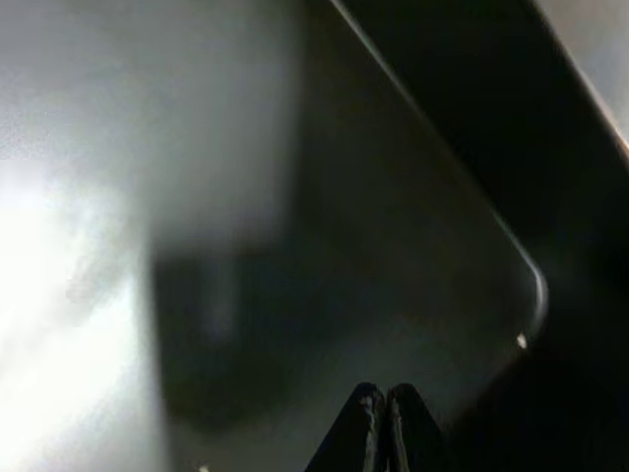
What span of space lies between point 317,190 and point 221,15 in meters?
0.040

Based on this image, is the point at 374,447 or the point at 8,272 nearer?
the point at 374,447

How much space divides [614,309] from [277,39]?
9.8 cm

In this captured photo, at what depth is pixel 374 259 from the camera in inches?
4.49

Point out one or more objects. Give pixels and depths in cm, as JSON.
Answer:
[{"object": "tray floor", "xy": [348, 269], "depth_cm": 11.3}]

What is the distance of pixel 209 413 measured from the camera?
113 mm

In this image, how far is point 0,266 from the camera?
3.94 inches

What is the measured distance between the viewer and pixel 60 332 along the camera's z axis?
0.104 metres

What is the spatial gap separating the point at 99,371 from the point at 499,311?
95 mm

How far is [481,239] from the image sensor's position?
11.9 centimetres

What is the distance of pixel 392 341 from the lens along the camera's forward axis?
0.389ft

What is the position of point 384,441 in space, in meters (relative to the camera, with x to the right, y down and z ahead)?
(0.010, 0.030, 0.070)

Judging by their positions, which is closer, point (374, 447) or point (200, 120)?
point (374, 447)

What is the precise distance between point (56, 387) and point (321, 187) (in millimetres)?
68

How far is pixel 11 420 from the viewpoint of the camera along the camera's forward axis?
0.345 feet

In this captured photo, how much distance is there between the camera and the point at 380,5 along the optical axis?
0.100 meters

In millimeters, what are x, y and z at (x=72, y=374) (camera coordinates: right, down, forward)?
(-49, 28, 106)
